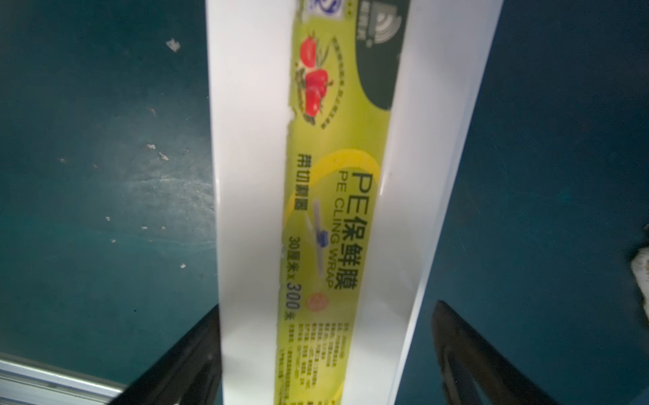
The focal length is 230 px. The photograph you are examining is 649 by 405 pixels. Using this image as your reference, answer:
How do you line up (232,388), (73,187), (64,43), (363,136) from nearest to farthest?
(363,136) → (232,388) → (64,43) → (73,187)

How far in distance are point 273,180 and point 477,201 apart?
0.182 metres

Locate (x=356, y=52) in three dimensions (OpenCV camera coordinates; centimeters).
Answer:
(0.9, -3.7, 6.3)

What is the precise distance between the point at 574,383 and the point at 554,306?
14.1 centimetres

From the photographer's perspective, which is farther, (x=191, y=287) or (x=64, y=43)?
(x=191, y=287)

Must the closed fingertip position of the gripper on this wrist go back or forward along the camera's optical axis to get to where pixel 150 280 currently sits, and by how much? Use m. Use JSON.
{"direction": "forward", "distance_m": 0.077}

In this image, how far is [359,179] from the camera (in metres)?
0.074

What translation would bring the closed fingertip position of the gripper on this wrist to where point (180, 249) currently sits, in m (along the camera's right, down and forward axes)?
(-0.106, -0.015, 0.073)

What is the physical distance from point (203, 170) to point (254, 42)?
0.115m

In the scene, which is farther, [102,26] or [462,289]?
[462,289]

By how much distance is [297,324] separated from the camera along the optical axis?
0.281 feet

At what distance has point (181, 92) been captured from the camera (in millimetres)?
139

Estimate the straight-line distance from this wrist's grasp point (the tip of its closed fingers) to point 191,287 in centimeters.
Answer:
13.4

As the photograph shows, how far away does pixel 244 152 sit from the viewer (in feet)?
0.225

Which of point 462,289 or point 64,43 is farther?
point 462,289

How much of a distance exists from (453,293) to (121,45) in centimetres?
30.1

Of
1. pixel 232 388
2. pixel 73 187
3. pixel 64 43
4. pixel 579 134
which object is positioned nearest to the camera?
pixel 232 388

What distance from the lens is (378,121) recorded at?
0.069 m

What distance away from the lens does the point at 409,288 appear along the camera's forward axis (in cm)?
8.9

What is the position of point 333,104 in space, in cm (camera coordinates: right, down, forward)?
(0.3, -2.5, 6.6)

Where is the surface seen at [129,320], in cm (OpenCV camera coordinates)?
(-15.3, 9.1, 17.9)

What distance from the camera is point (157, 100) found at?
0.456 ft

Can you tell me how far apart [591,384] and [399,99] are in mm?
465

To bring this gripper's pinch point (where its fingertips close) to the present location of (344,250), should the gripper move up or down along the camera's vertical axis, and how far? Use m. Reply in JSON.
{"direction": "up", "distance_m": 0.033}

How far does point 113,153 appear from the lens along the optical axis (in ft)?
0.472

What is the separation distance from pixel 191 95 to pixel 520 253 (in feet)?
0.960

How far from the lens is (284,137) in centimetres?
6.8
